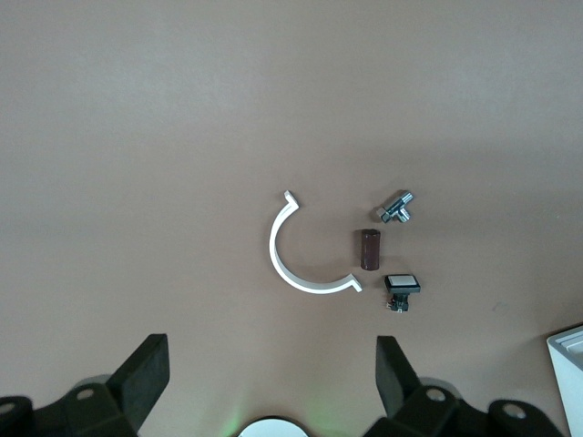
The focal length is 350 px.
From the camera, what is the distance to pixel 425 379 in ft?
2.126

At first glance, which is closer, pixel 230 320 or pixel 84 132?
pixel 84 132

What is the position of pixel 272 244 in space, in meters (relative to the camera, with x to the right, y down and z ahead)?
(-0.034, 0.034, 0.554)

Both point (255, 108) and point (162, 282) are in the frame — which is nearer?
point (255, 108)

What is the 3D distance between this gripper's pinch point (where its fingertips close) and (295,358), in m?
0.504

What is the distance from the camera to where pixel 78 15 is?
0.475 metres

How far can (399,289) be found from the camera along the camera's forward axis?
0.567 meters

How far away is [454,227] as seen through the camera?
56.3cm

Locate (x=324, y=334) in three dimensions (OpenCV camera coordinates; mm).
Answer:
(53, 197, 620)

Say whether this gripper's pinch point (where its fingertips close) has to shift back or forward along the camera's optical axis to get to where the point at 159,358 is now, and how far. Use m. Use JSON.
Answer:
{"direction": "back", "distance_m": 0.019}

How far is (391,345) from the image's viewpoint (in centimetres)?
13.7

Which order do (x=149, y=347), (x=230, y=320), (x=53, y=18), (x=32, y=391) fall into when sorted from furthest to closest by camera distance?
(x=32, y=391) → (x=230, y=320) → (x=53, y=18) → (x=149, y=347)

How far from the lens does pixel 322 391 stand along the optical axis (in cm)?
65.6

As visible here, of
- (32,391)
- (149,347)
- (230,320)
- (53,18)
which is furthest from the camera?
(32,391)

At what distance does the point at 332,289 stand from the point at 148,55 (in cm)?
44.2

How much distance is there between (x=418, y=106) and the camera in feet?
1.673

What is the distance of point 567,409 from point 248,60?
0.813 meters

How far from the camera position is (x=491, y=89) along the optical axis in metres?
0.503

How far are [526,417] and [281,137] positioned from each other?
47.2cm

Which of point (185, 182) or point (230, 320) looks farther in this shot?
point (230, 320)

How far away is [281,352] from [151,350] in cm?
53.0

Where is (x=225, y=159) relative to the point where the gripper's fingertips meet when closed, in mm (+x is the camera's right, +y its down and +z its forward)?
(-93, -157, 367)

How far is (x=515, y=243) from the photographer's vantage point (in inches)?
22.50

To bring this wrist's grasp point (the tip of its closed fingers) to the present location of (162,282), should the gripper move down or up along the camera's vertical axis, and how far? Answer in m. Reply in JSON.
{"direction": "down", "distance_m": 0.039}

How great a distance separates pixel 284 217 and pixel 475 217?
30.3cm

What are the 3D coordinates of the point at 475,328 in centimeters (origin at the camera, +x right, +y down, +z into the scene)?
(32.0, 18.6, 61.7)

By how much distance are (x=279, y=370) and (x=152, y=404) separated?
0.547 m
